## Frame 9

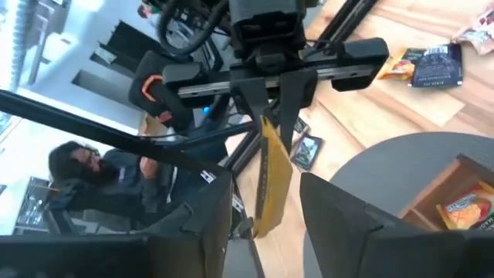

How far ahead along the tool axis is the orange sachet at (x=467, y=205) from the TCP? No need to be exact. About 13 centimetres.
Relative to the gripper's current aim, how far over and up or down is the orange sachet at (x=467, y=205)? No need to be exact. Right by 23 centimetres; down by 10 centimetres.
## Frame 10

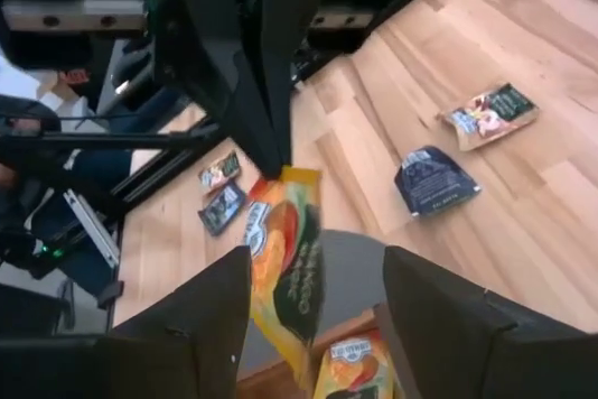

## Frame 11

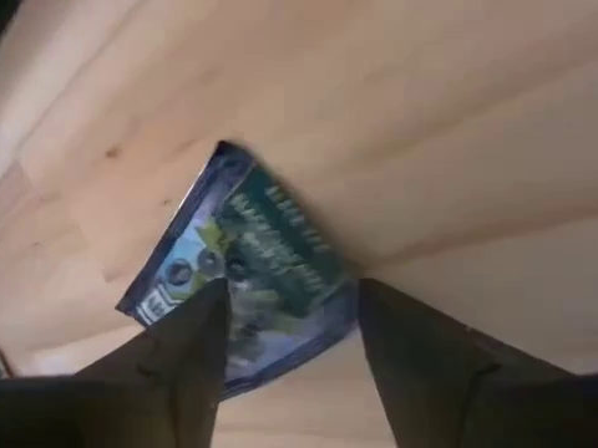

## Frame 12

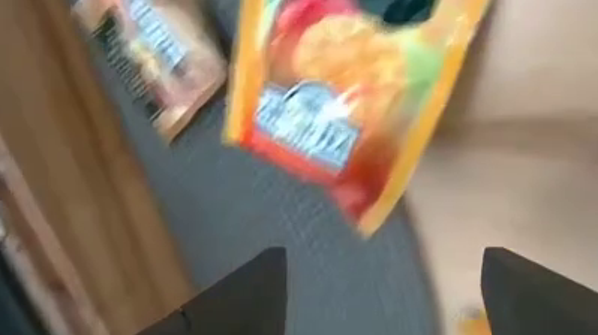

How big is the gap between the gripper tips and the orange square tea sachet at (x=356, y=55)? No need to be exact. About 5 centimetres.
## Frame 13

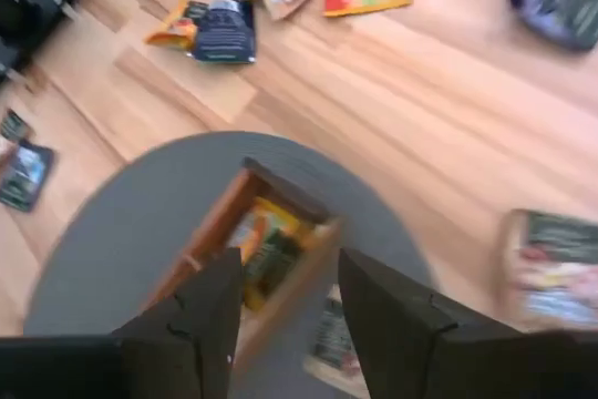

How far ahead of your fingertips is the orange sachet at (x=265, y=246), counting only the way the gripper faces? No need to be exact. About 11 centimetres.
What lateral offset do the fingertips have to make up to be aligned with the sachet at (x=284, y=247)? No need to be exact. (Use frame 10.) Left by 1 centimetre.
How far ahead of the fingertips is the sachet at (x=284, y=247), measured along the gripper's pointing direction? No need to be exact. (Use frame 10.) About 2 centimetres.
